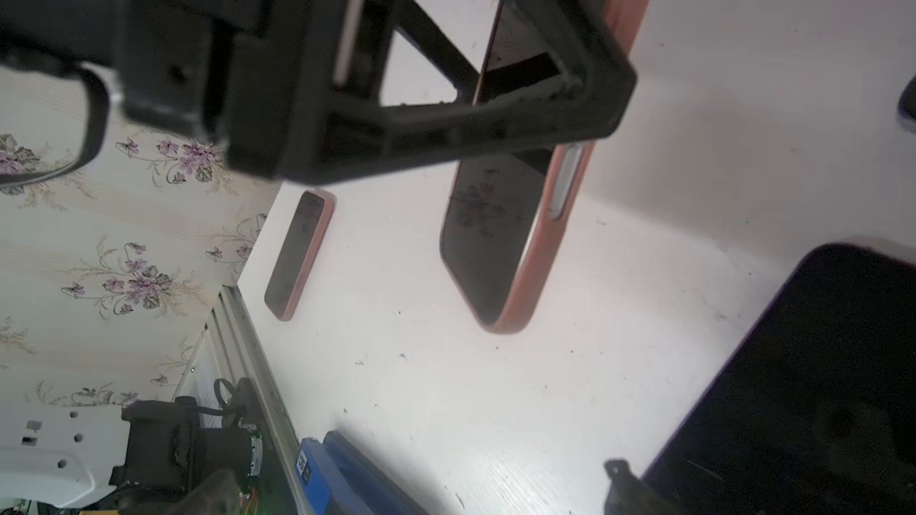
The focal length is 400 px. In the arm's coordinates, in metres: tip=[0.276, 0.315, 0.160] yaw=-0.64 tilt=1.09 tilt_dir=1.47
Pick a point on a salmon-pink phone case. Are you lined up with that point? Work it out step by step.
Salmon-pink phone case: at (631, 13)
Spot straight below the gripper: (627, 464)
Gap right in the image ≈ 0.066 m
Gap up in the image ≈ 0.097 m
Image right, in the arm's axes = (cos(yaw), sin(yaw)) = (cos(-0.64), sin(-0.64)) = (0.802, -0.597)
Image up, in the arm's axes = (-sin(yaw), cos(yaw)) = (0.597, 0.802)
Move = gap right × image right + gap up × image up = 0.066 × (0.802, -0.597) + 0.097 × (0.597, 0.802) = (0.111, 0.038) m
Target = tip + move = (0.276, 0.315) + (0.111, 0.038) = (0.387, 0.353) m
Length of the move = √(0.111² + 0.038²) = 0.117 m
Lined up (within 0.02 m)? 0.117 ≥ 0.02, so no
